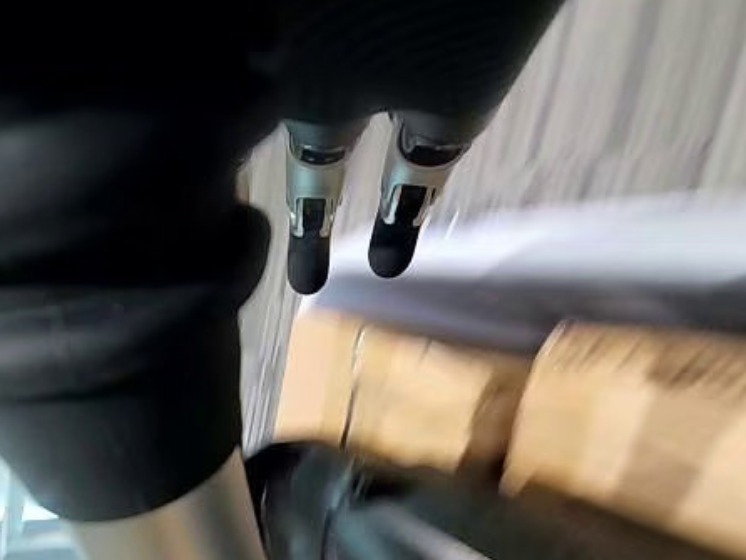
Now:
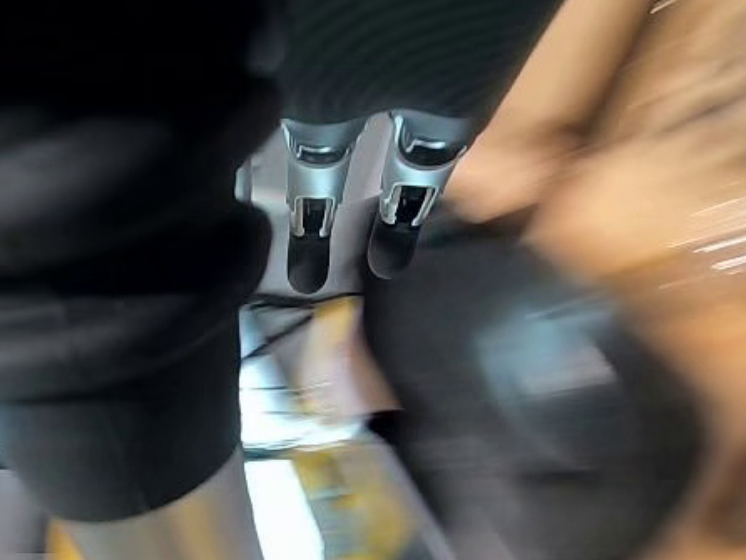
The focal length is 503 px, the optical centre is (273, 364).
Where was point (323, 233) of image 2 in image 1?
on the gripper
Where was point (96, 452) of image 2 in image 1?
on the gripper
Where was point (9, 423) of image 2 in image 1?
on the gripper
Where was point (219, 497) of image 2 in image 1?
on the gripper
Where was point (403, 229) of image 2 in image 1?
on the gripper
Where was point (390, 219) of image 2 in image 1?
on the gripper
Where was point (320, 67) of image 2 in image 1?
on the gripper
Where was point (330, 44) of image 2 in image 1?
on the gripper
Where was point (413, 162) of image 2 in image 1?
on the gripper
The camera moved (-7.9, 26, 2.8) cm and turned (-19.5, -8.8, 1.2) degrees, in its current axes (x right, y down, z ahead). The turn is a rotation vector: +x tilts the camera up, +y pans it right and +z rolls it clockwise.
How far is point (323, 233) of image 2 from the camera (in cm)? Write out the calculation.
In image 1: it moves with the camera, so can't triangulate
Estimated depth ≈ 15.8 cm
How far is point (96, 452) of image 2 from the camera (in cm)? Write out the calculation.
In image 1: it moves with the camera, so can't triangulate
Estimated depth ≈ 6.5 cm
